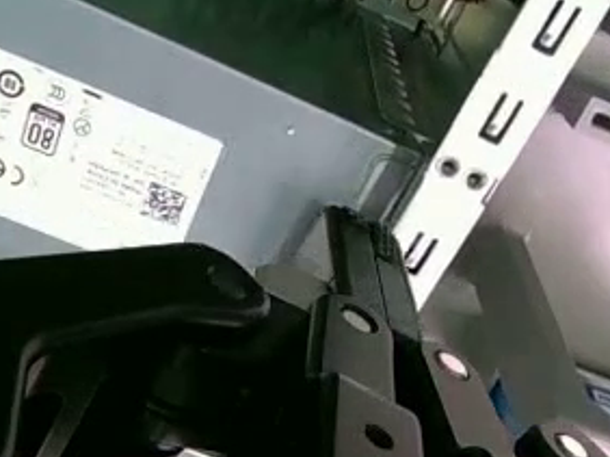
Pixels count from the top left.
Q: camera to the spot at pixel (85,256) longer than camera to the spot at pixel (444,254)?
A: No
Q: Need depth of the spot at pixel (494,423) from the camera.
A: 4.6 inches
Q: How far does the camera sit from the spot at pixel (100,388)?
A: 4.1 inches
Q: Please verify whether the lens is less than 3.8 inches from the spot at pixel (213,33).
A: No
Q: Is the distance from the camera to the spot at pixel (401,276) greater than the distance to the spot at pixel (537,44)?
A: No
